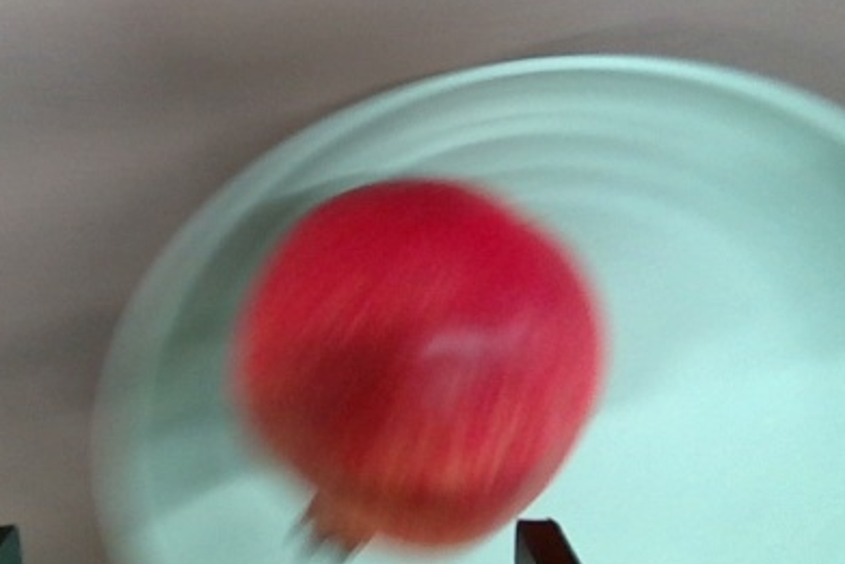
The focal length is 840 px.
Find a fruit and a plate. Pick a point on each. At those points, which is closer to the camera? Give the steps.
Fruit: pixel (418, 364), depth ≈ 15.4 cm
Plate: pixel (774, 340), depth ≈ 20.9 cm
Depths: 15.4 < 20.9
Answer: fruit
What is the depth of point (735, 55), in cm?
19.4
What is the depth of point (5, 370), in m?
0.246
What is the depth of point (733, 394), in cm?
21.6
